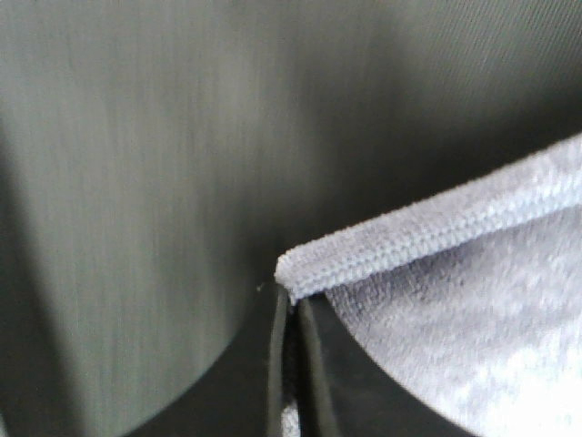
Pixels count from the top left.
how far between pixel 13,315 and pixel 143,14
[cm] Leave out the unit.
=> 15.1
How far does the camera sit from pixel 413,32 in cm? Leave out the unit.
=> 20.1
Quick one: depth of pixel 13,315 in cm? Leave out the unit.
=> 20.8
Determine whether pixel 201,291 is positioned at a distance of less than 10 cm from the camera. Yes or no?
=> no
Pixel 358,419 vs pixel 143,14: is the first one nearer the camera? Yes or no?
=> yes
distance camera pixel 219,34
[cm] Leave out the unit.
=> 20.9
